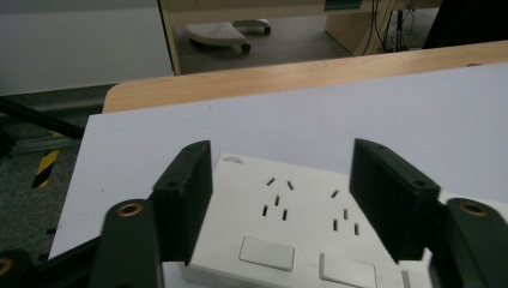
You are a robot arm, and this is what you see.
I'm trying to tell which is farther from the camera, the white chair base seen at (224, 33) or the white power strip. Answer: the white chair base
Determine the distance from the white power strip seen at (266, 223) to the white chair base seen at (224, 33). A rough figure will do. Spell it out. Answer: one hundred seventy-one centimetres
